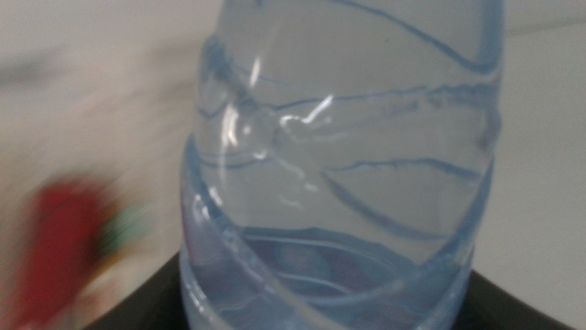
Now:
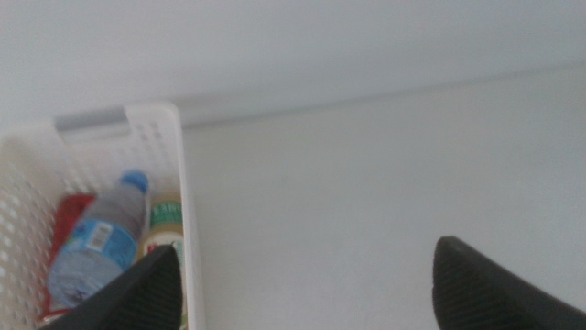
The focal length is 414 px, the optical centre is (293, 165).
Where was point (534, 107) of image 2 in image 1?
out of view
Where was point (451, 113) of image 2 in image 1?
out of view
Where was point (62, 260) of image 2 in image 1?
out of view
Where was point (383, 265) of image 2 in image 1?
out of view
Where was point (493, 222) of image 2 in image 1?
out of view
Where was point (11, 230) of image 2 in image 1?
out of view
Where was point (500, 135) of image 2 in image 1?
out of view
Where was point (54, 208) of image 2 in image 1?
out of view
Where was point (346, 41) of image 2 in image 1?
out of view
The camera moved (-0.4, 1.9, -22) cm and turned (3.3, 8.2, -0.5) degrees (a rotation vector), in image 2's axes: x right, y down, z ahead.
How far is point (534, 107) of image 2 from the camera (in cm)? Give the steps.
Same point in image 1: out of view, so can't triangulate
Depth: about 63.9 cm
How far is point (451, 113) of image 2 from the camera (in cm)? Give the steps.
Same point in image 1: out of view, so can't triangulate
Depth: about 64.1 cm
